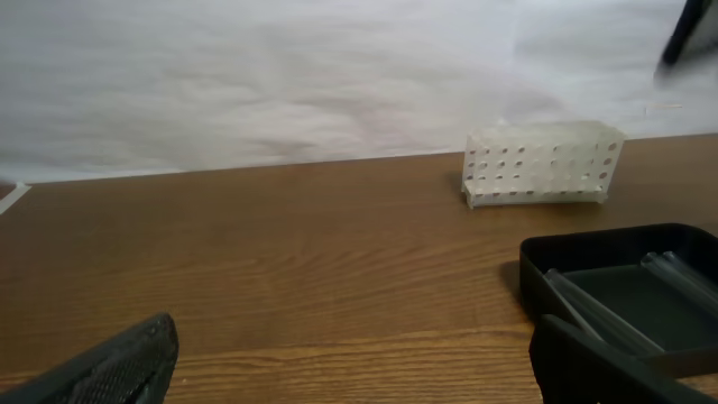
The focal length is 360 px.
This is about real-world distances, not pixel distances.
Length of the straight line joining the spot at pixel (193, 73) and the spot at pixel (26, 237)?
about 31.6 cm
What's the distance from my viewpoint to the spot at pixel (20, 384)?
about 29.0 cm
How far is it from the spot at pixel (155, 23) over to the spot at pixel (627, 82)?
about 74.4 cm
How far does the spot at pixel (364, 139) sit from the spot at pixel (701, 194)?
about 47.7 cm
